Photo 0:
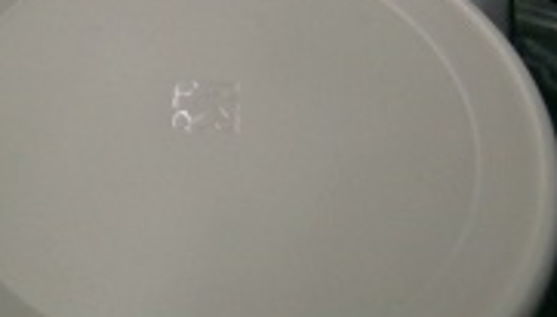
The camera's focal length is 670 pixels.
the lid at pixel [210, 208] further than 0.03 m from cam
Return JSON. {"result": true}
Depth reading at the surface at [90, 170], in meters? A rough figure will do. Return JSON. {"result_m": 0.07}
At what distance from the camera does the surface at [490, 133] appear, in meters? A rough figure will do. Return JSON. {"result_m": 0.08}
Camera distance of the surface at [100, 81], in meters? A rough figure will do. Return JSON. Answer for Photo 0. {"result_m": 0.08}
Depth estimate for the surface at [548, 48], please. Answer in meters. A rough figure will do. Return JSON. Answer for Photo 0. {"result_m": 0.09}
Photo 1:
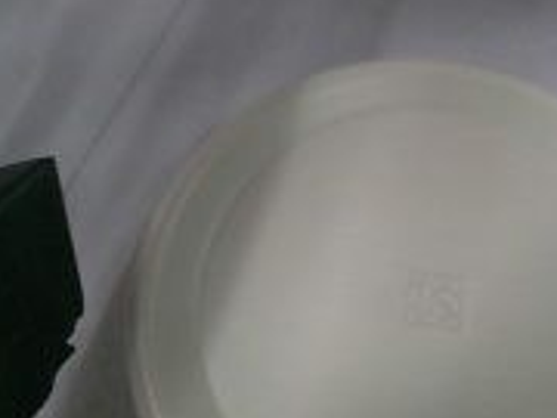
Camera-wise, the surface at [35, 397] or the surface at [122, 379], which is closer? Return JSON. {"result": "surface at [35, 397]"}
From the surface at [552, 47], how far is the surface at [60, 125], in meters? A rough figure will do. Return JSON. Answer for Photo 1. {"result_m": 0.10}
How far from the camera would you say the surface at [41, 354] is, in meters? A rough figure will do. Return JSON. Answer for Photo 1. {"result_m": 0.08}
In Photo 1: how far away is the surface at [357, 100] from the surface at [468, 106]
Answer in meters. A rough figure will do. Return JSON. {"result_m": 0.02}
